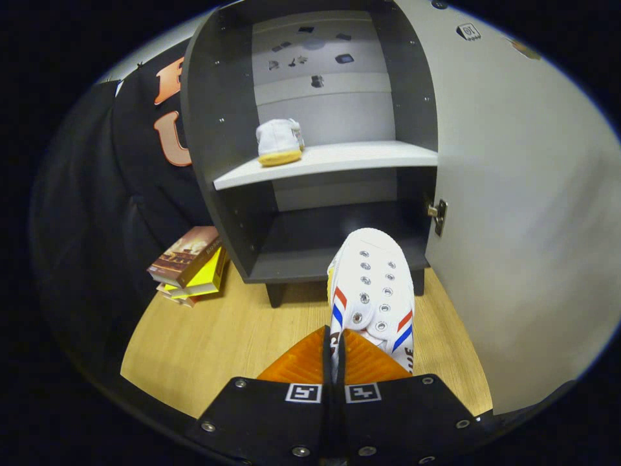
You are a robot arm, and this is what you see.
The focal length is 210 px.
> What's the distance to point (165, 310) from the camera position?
About 458mm.
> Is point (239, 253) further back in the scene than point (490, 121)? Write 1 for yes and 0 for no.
1
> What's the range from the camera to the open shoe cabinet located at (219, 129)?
About 285mm.
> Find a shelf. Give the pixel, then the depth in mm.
(336, 162), 269mm
